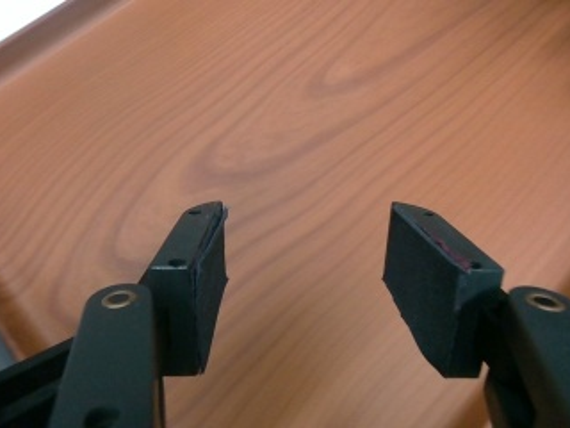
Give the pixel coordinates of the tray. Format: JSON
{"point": [319, 107]}
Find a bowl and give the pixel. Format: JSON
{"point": null}
